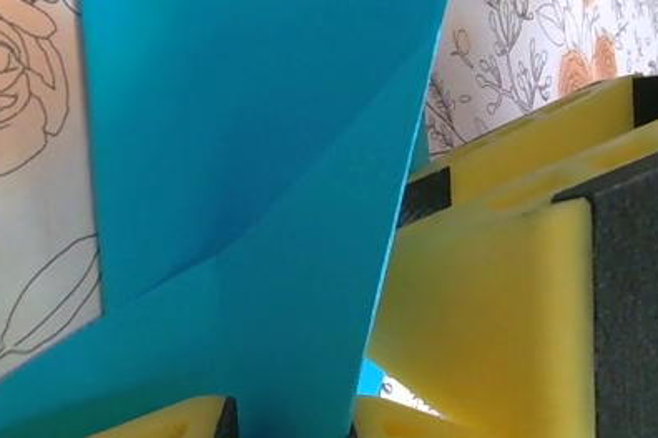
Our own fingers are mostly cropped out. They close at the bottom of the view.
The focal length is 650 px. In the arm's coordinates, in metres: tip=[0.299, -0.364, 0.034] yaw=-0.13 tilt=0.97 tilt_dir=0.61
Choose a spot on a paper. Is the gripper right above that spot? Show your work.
Paper: at (253, 37)
Going straight down, the gripper lands at: (287, 423)
Offset right in the image ~ -0.005 m
Offset up in the image ~ 0.058 m
Image right, in the arm's axes = (cos(yaw), sin(yaw)) = (cos(-0.13), sin(-0.13)) = (0.992, -0.130)
Image up, in the arm's axes = (-sin(yaw), cos(yaw)) = (0.130, 0.992)
Move = offset right * image right + offset up * image up = -0.005 * (0.992, -0.130) + 0.058 * (0.130, 0.992) = (0.003, 0.058) m
Goal = tip + move = (0.299, -0.364) + (0.003, 0.058) = (0.302, -0.306) m
Distance to move = sqrt(0.003**2 + 0.058**2) = 0.058 m
Lined up (within 0.02 m)? 0.058 >= 0.02, so no
